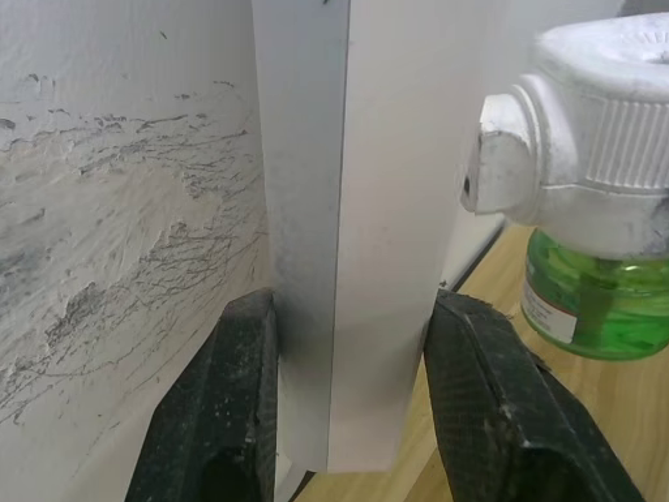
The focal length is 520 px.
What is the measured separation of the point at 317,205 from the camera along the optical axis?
0.073 meters

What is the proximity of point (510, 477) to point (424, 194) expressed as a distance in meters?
0.038

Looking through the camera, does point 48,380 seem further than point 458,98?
Yes

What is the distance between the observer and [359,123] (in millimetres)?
67

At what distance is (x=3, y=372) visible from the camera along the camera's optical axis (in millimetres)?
110

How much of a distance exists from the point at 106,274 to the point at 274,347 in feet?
0.202

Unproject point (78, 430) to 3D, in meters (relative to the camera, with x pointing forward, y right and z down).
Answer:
(0.140, -0.072, 0.050)

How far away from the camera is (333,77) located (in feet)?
0.211

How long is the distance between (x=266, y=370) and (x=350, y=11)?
49 mm

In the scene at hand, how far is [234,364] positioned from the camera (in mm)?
72

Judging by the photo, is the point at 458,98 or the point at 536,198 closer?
the point at 458,98

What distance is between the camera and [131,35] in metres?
0.105

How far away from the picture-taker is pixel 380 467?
4.39 inches

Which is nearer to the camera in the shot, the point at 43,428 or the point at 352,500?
the point at 43,428

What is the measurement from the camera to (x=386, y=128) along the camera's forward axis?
0.223 ft

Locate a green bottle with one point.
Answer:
[600, 301]

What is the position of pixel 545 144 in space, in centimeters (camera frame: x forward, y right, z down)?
(10.5, 4.2, -2.1)

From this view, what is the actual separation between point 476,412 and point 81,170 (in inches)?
3.59
